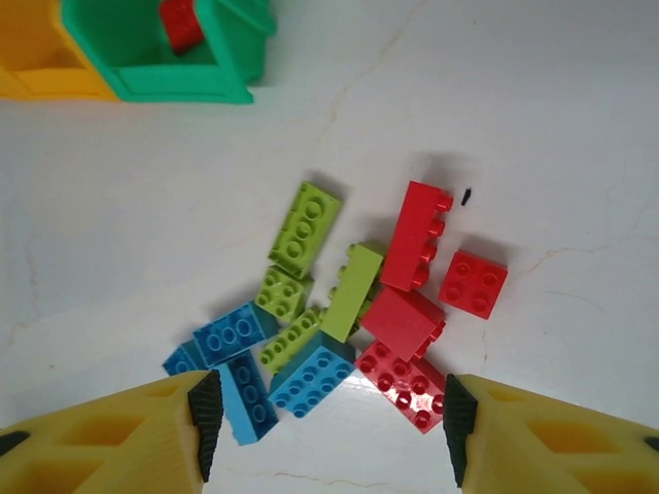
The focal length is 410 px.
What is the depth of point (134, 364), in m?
0.387
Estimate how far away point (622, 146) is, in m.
0.217
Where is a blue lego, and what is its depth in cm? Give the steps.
Location: (250, 414)
Opposite edges: (229, 361), (260, 438)
Apparent span = √((260 - 229)² + (438 - 361)²) = 83 px
Actual span ≈ 6.2 cm
Depth = focal length × actual span / apparent span = 410 × 6.2 / 83 = 30.6 cm
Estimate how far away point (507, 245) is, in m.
0.245
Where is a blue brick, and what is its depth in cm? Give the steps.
Location: (321, 365)
Opposite edges: (294, 357), (329, 392)
Apparent span = √((329 - 294)² + (392 - 357)²) = 49 px
Actual span ≈ 3.4 cm
Depth = focal length × actual span / apparent span = 410 × 3.4 / 49 = 28.4 cm
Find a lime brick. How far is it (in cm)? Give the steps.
Location: (314, 210)
Opposite edges: (285, 270), (322, 191)
Apparent span = √((322 - 285)² + (270 - 191)²) = 87 px
Actual span ≈ 6.3 cm
Depth = focal length × actual span / apparent span = 410 × 6.3 / 87 = 29.7 cm
